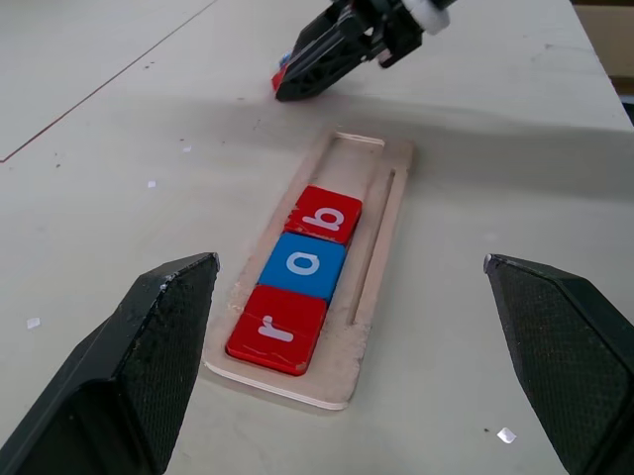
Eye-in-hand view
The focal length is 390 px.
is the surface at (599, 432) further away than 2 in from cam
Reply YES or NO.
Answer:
YES
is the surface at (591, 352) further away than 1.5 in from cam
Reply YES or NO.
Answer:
YES
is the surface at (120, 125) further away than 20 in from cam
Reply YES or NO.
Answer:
NO
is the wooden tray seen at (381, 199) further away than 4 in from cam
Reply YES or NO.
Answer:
YES
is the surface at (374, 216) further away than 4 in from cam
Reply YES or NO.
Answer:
YES
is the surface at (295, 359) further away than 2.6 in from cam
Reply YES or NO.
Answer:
YES
